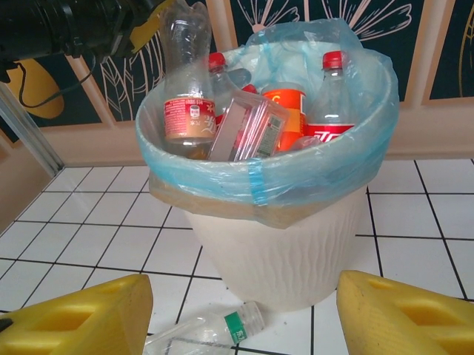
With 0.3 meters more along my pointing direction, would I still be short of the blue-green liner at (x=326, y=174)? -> no
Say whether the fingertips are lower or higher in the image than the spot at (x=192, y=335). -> higher
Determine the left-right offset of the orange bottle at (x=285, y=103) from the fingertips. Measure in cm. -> 5.4 centimeters to the right
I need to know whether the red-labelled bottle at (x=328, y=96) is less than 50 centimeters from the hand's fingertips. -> yes
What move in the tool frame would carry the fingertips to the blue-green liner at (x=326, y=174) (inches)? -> 2.5 inches to the right, 0.8 inches down, 5.1 inches forward
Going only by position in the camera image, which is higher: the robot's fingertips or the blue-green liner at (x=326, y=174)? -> the blue-green liner at (x=326, y=174)
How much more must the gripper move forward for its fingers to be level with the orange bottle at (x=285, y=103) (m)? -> approx. 0.279 meters
